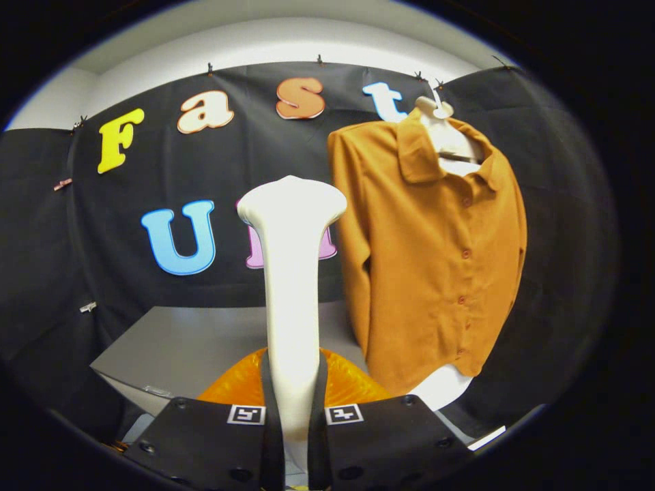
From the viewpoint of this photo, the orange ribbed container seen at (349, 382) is 0.089 m away.
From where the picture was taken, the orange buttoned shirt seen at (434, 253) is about 0.341 m away.
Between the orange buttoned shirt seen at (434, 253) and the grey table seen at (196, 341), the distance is 0.480 m.
